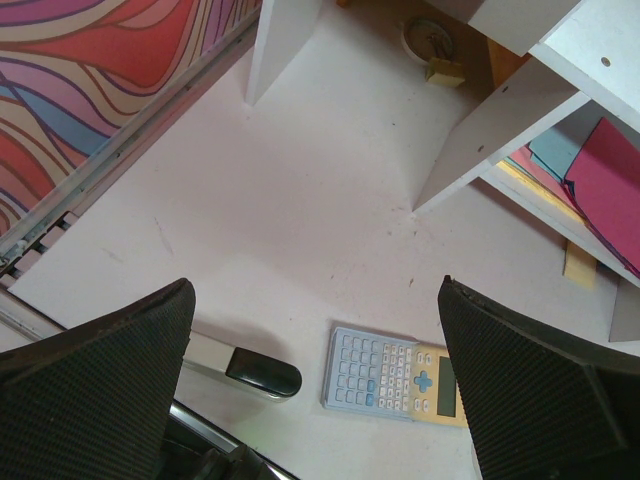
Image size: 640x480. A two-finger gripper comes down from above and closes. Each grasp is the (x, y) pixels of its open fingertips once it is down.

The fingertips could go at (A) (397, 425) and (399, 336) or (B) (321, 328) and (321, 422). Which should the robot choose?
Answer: A

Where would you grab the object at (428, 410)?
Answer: [[387, 423], [394, 335]]

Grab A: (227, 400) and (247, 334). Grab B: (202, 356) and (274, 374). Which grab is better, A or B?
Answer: A

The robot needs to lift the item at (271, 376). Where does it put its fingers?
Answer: [[234, 396], [254, 342]]

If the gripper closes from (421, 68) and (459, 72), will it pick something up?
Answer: Yes

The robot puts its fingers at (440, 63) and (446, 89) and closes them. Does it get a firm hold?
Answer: Yes

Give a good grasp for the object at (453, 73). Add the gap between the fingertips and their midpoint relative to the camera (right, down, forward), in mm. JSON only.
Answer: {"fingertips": [[415, 69], [468, 85]], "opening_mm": 88, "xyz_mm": [181, -240, 579]}

